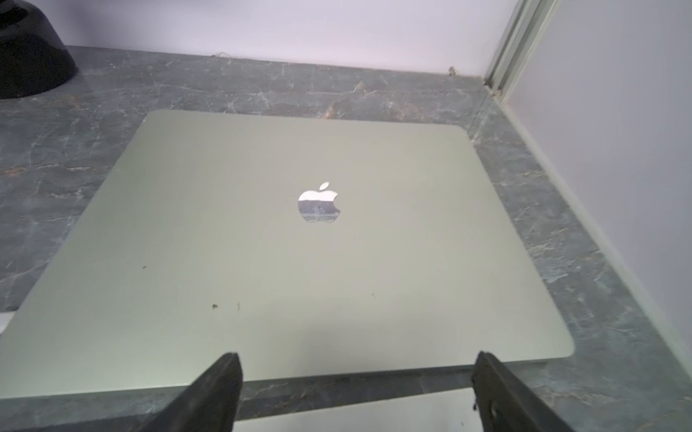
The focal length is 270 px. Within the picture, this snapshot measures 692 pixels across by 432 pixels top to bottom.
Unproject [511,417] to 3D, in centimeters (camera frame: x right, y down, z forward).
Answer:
(4.6, 5.2, 7.3)

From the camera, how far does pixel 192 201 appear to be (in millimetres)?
206

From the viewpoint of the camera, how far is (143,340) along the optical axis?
14.7 centimetres

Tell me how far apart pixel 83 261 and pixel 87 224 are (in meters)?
0.029

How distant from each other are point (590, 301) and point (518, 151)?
0.157 metres

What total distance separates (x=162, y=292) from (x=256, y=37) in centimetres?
33.7

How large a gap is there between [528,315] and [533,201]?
0.380ft

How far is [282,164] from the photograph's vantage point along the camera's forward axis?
0.233 metres

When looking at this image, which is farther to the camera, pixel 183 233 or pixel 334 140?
pixel 334 140

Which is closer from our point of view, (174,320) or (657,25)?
(174,320)

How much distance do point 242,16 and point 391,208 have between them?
1.058 ft

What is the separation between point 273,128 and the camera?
0.267m

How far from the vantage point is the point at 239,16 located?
35.2 cm

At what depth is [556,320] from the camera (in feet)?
0.511

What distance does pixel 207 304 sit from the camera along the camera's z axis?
159 millimetres

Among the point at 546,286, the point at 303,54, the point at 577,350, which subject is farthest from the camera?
the point at 303,54

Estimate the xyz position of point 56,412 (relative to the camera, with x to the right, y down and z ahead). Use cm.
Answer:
(-13.2, 8.4, 12.7)

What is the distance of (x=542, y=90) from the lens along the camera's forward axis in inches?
13.79

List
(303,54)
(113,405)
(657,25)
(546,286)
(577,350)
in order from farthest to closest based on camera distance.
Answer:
1. (303,54)
2. (657,25)
3. (546,286)
4. (577,350)
5. (113,405)

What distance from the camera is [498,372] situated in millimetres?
81

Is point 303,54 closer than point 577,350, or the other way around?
point 577,350

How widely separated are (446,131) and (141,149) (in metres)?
0.287

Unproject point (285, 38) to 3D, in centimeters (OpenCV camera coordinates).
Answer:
(-8.1, -22.3, 36.9)
